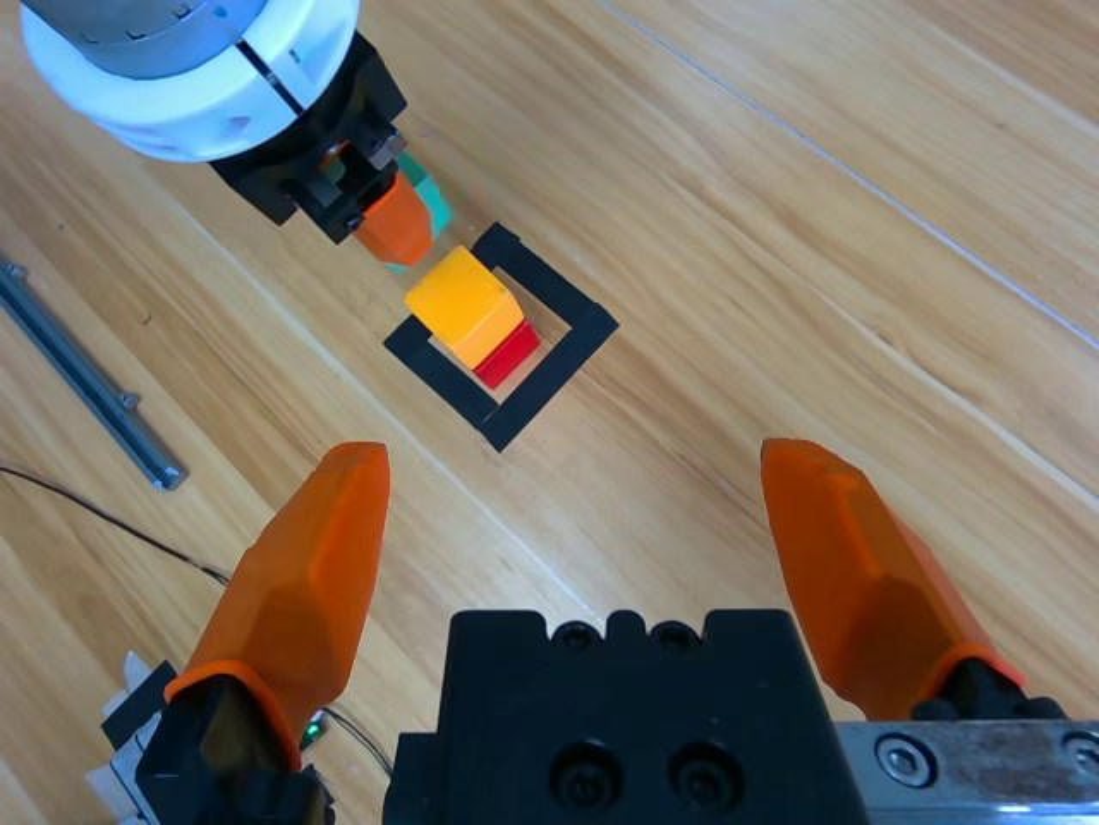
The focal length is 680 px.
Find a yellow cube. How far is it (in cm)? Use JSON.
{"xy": [459, 301], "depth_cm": 32.2}
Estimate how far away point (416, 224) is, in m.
0.275
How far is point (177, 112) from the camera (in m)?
0.169
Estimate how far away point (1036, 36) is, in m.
0.383
